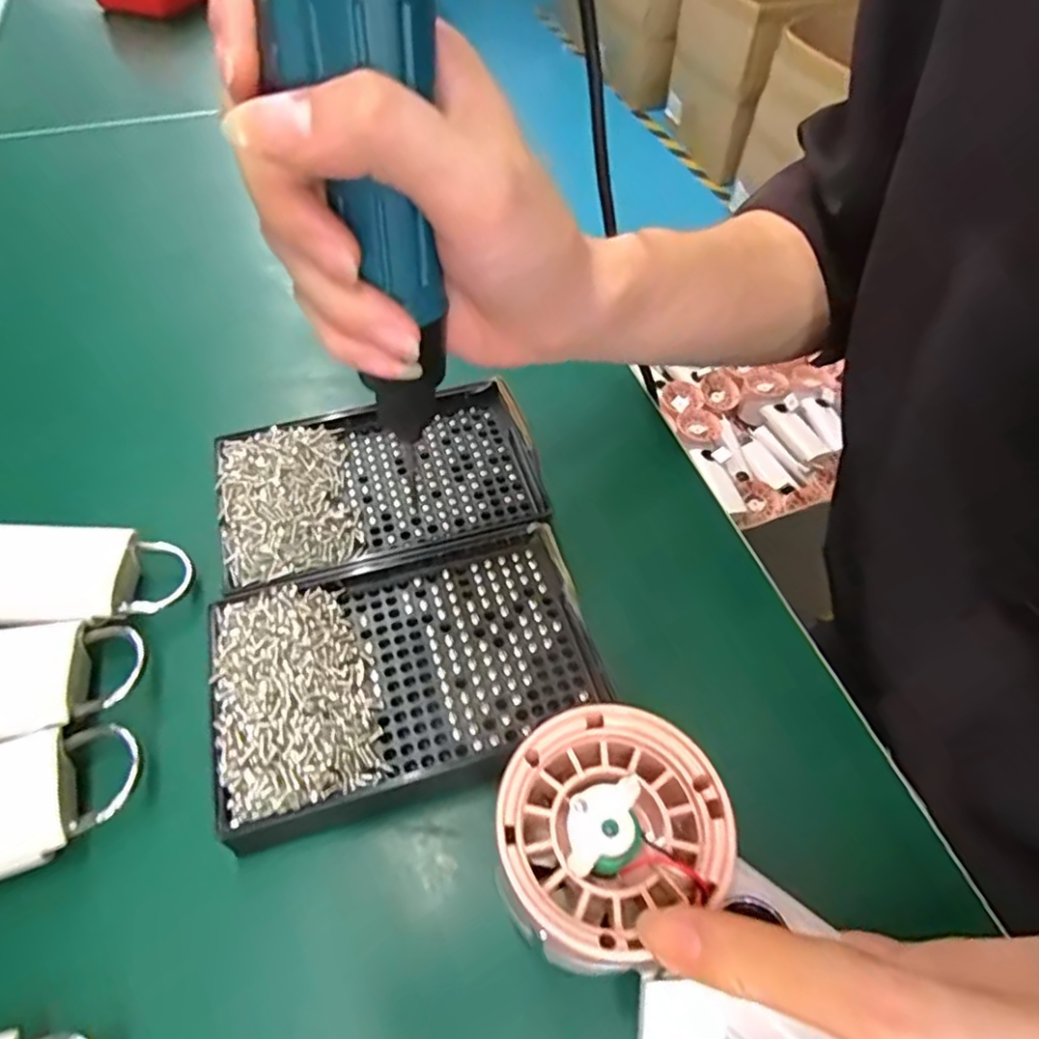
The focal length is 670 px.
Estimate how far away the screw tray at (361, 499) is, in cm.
29.8
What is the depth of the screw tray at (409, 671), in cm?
24.4
